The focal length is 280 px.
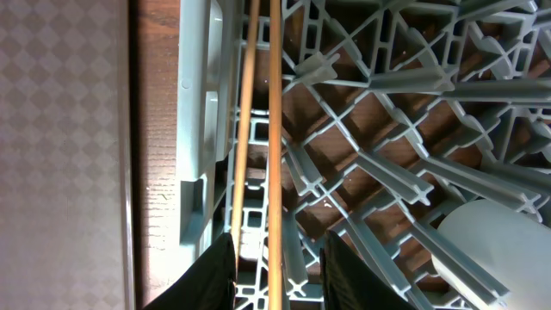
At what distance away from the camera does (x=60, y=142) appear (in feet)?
0.696

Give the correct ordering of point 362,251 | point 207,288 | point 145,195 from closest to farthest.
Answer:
1. point 207,288
2. point 362,251
3. point 145,195

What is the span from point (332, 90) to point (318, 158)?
5.2 cm

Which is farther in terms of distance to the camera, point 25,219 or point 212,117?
point 25,219

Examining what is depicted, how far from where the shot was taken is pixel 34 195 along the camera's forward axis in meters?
0.220

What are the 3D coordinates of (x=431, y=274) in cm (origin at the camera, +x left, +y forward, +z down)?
(-13.0, 22.6, 9.8)

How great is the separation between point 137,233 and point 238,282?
0.302ft

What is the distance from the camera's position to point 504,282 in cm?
15.3

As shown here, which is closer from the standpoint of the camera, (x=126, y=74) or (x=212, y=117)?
(x=212, y=117)

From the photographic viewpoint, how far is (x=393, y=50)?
0.644 feet

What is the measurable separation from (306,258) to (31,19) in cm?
26.6

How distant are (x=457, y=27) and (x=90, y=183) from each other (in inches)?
11.65

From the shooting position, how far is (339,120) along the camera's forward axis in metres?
0.196

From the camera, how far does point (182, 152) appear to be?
119 millimetres

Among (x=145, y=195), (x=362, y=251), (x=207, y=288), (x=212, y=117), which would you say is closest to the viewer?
(x=207, y=288)

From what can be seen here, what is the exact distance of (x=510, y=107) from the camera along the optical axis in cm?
20.2

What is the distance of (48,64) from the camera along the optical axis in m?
0.200

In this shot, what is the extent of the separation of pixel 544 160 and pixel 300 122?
193 mm

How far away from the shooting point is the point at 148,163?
0.712 ft

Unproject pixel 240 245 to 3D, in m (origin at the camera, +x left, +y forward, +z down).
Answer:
(0.026, 0.229, 0.076)

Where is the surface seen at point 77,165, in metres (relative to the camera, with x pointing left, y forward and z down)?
(0.153, 0.216, 0.009)

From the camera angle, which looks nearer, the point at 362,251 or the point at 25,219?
the point at 362,251

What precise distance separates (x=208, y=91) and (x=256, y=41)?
72 millimetres
